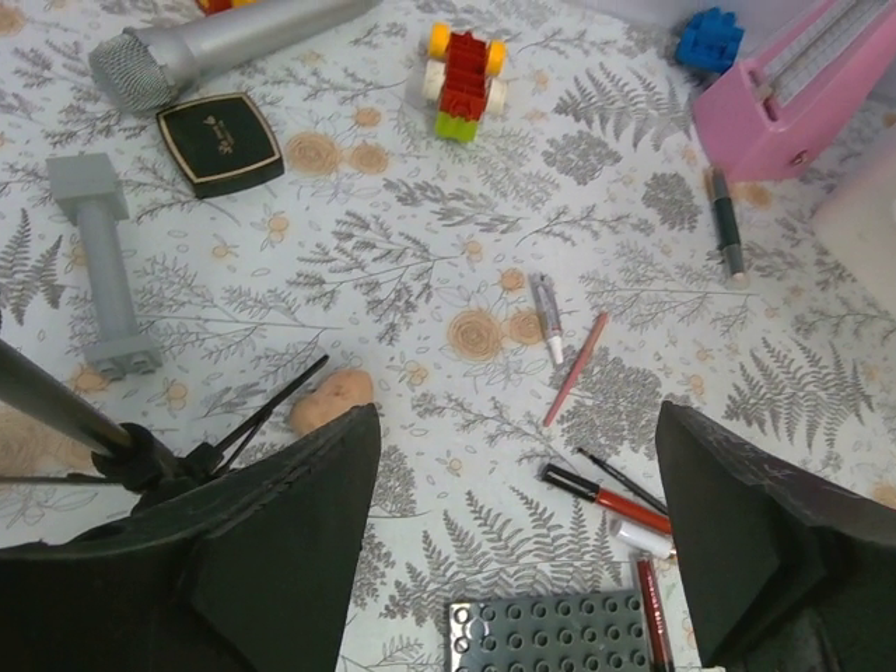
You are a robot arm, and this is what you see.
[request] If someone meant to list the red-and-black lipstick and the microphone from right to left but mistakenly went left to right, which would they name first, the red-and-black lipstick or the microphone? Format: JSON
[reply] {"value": "the microphone"}
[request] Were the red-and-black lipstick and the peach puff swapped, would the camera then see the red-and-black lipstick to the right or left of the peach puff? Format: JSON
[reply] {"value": "left"}
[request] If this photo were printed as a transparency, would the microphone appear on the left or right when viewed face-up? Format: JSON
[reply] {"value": "left"}
